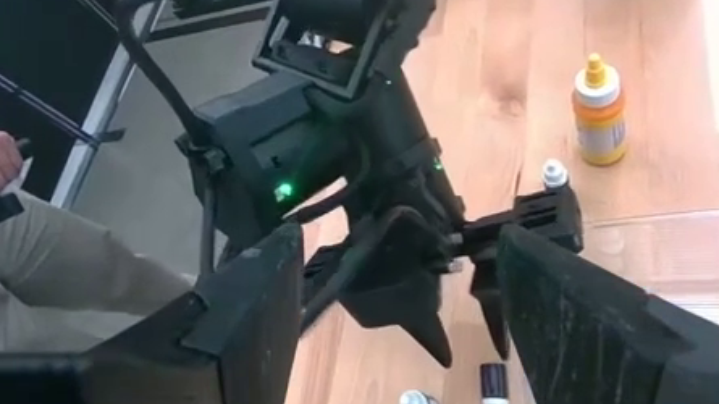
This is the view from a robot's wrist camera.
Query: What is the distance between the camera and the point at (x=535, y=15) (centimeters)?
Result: 51.4
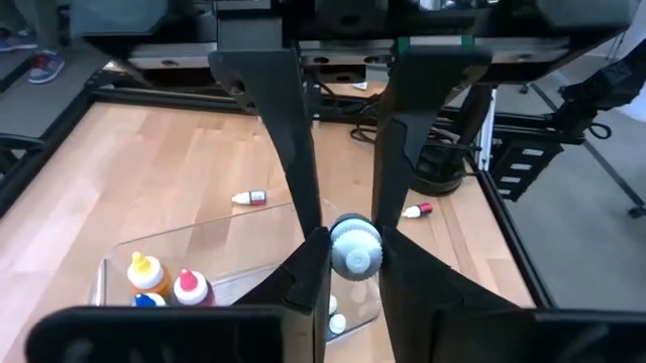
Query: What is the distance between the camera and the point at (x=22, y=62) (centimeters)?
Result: 210.9
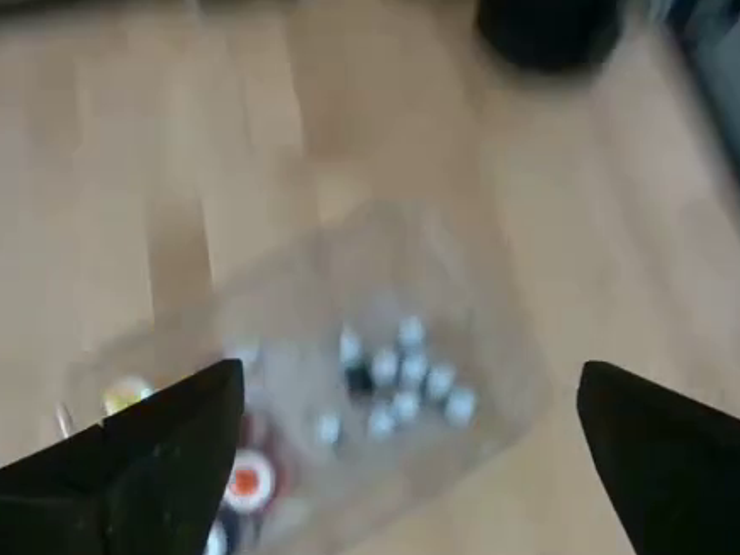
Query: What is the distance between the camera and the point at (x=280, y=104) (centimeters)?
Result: 46.9
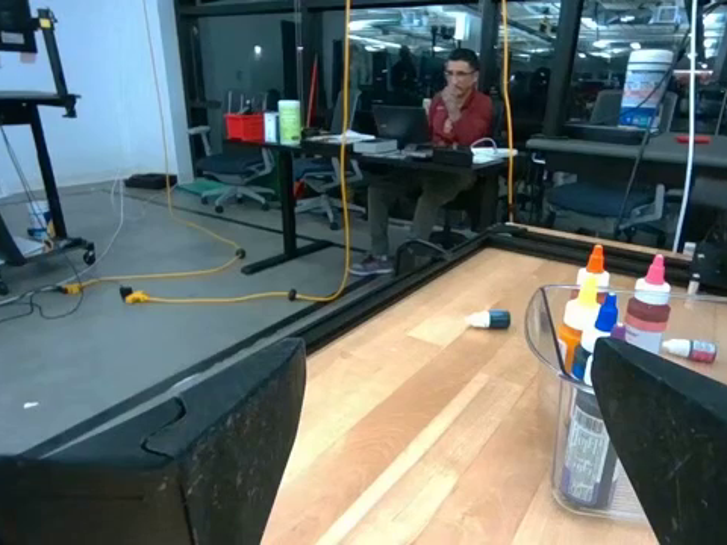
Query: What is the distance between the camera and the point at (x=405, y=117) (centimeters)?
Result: 258.1
